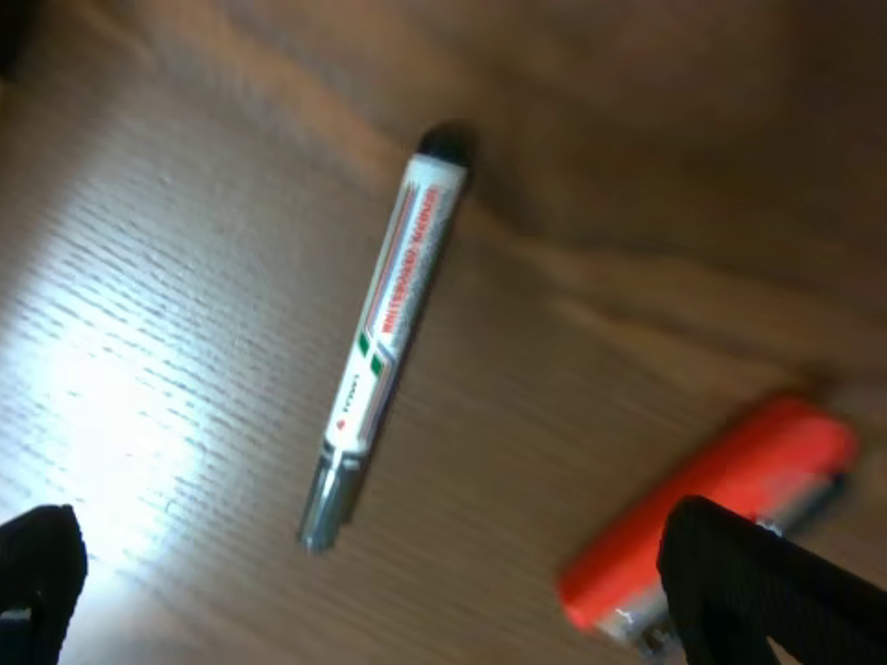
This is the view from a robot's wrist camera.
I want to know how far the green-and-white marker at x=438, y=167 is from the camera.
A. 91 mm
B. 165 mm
B
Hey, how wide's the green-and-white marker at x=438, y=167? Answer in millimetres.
15 mm.
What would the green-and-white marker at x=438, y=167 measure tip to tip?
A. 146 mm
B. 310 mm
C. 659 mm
A
